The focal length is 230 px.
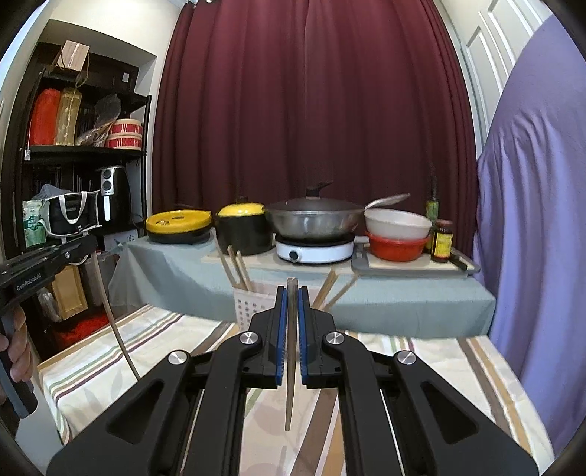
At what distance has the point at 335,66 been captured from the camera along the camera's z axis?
0.851 meters

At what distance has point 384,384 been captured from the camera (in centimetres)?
6.3

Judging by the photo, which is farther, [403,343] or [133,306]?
[133,306]

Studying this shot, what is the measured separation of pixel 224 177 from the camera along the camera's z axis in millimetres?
1153

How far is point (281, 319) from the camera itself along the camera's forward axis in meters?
0.097

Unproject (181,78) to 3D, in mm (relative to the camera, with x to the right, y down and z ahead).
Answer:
(-695, -988, 1039)

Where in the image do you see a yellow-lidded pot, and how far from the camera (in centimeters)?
(241, 228), 75.6 centimeters

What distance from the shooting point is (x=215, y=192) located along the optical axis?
3.849 feet

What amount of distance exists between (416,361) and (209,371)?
7.0cm

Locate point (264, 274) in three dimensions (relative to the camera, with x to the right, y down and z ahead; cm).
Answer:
(-8.5, 10.8, 67.5)

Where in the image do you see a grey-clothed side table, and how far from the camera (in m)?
[404,294], 0.527 m

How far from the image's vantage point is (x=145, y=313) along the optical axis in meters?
0.562

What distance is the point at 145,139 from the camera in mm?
1009

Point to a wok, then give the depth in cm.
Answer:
(315, 219), 60.3 cm

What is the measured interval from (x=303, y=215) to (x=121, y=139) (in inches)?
41.44

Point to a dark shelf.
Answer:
(70, 153)

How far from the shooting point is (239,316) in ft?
1.509

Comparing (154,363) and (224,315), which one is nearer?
(154,363)

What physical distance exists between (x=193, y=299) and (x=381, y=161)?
953mm

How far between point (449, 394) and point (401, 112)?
1121 mm

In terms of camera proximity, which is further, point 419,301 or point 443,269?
point 443,269

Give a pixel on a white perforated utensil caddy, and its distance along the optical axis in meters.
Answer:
[251, 305], 0.436 meters
